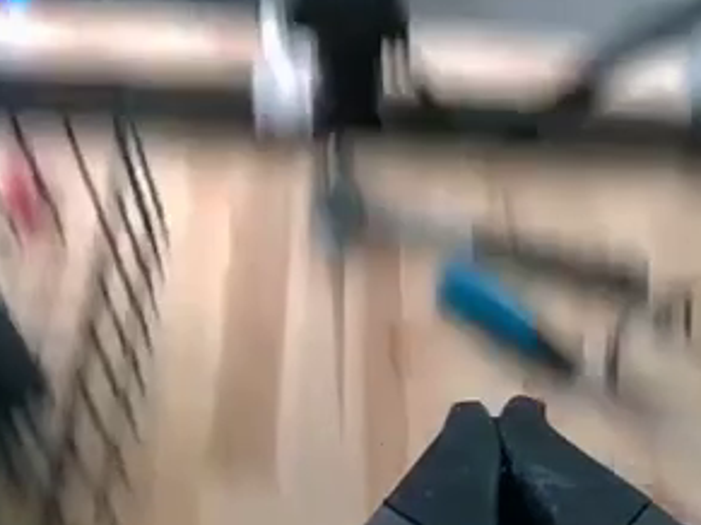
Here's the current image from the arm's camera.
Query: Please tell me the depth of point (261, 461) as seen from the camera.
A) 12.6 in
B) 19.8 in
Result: B
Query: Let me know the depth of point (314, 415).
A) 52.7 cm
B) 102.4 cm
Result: A
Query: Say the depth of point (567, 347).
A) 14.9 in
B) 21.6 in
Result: B
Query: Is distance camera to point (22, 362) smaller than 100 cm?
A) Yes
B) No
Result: A
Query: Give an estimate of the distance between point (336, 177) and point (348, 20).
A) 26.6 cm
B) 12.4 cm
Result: B
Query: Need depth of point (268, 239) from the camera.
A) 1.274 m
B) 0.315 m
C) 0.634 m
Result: C
